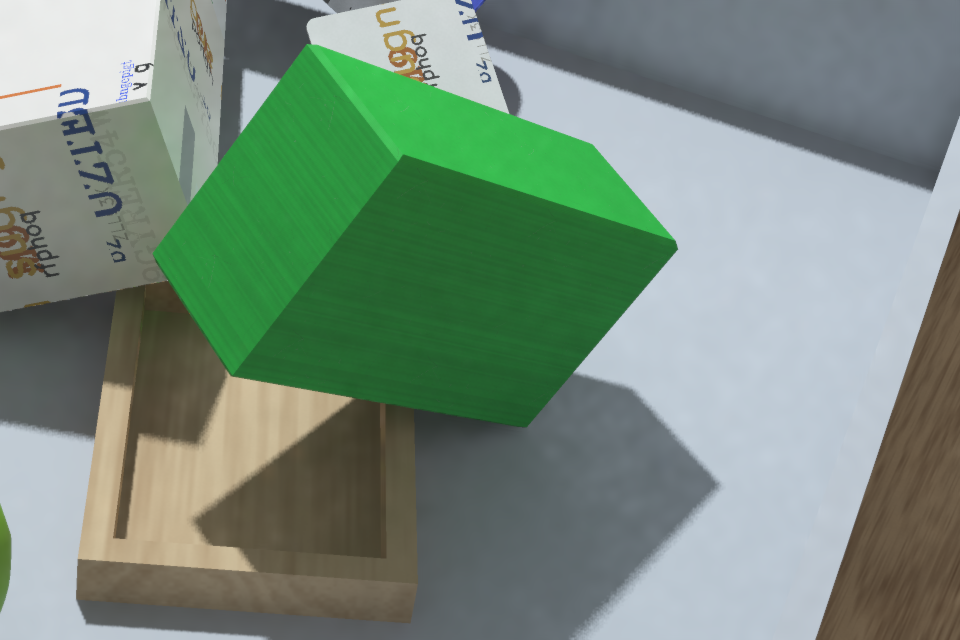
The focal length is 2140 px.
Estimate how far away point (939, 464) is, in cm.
62.0
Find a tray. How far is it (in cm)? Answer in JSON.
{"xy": [241, 484], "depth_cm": 56.3}
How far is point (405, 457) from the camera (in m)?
0.563
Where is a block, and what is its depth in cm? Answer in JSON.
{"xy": [408, 246], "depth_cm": 51.2}
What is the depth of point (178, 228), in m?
0.530
